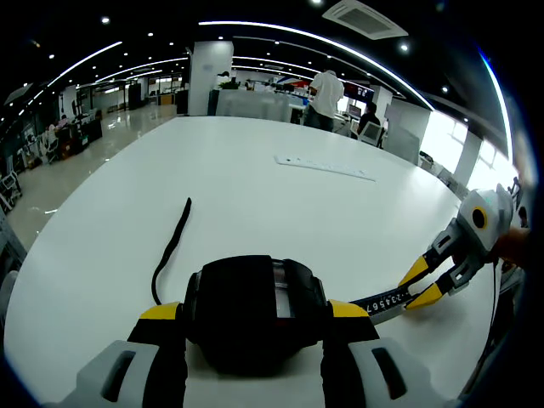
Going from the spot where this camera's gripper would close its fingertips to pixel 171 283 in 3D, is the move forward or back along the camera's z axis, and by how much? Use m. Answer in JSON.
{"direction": "forward", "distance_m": 0.034}

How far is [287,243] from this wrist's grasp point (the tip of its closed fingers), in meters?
0.106

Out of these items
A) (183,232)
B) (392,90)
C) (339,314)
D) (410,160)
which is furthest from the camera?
(392,90)

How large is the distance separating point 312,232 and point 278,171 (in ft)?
0.583

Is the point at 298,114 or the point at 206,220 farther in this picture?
the point at 298,114

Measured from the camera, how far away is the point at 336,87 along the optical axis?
2519mm

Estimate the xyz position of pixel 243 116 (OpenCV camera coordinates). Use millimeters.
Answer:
(-121, -655, 1041)

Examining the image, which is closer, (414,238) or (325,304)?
(325,304)

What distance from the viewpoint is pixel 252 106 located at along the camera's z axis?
3.347ft

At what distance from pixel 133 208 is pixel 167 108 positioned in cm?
581.6

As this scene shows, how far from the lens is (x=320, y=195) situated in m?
0.314

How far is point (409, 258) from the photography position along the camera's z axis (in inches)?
8.55

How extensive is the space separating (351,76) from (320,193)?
7387mm

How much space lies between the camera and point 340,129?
3632 millimetres

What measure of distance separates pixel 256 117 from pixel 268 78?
589.3 centimetres

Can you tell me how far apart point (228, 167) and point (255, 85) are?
19.613ft

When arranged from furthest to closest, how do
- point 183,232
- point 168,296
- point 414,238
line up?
point 414,238, point 183,232, point 168,296

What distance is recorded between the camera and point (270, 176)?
13.51 inches

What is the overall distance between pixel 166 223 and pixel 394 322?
0.996ft

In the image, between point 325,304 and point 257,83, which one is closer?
point 325,304

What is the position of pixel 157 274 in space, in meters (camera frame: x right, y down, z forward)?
(-0.102, 0.056, 0.148)

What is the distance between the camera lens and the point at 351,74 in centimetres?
441.9

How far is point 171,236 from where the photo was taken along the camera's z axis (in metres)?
0.194

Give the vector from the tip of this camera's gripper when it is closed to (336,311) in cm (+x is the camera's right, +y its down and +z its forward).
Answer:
(3.7, -0.7, -3.3)

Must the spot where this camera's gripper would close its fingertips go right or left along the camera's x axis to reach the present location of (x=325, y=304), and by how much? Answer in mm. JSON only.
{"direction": "right", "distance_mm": 34}

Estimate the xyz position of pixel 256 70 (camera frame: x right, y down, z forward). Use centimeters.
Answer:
(-20.9, -524.7, 489.2)

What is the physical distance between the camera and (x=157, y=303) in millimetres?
126
